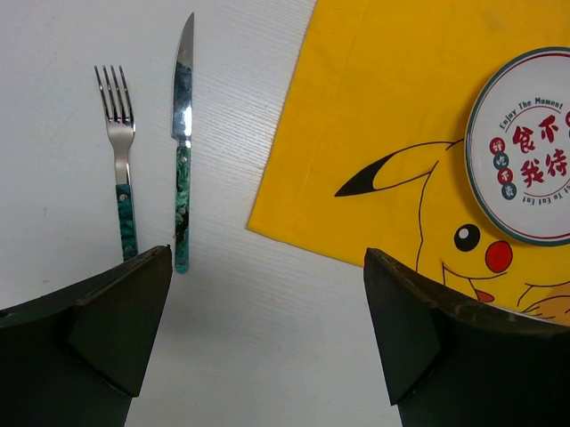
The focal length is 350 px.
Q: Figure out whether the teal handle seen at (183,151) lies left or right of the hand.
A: Left.
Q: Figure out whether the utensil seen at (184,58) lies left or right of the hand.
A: Left.
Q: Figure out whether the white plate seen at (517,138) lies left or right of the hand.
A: Right.
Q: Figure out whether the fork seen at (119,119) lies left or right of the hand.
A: Left.
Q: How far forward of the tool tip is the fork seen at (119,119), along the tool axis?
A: 0.179 m.
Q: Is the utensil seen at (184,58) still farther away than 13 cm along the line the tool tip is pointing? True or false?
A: True.
